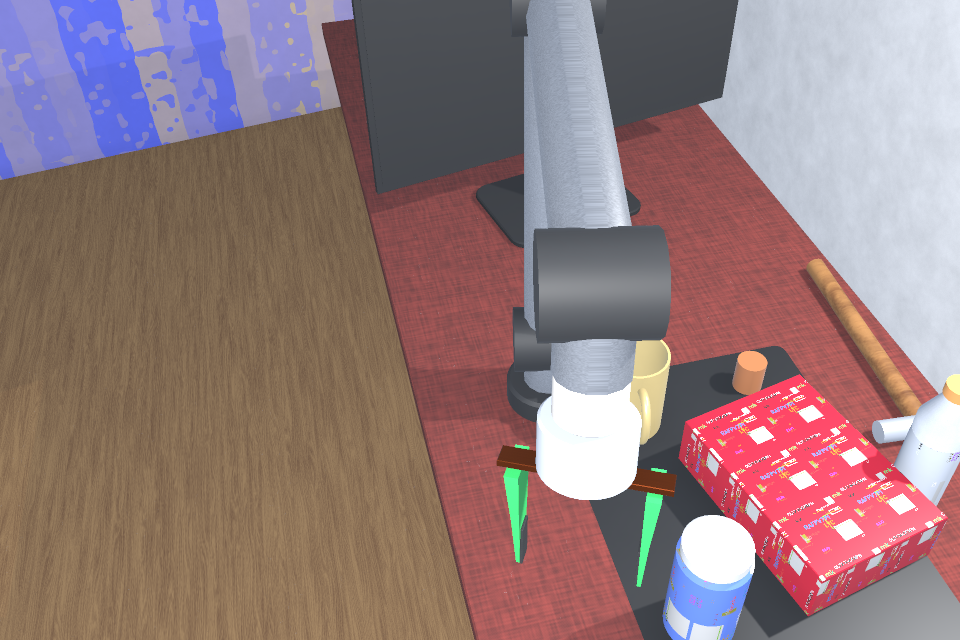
Please tell me whether the point at <495, 222> or the box @ <809, 492> is farther from the camera.
[a] the point at <495, 222> [b] the box @ <809, 492>
a
How far is the monitor @ <474, 83> from me, looking through this camera?
[a] 61.2 centimeters [b] 122.7 centimeters
b
Give the 3D distance separating the cylinder @ <749, 372> and the monitor @ <474, 83>.
[a] 497.3 centimeters [b] 234.3 centimeters [c] 52.0 centimeters [d] 110.3 centimeters
c
The cylinder @ <749, 372> or the point at <550, 249>: which one is nearer the camera?
[a] the cylinder @ <749, 372> [b] the point at <550, 249>
b
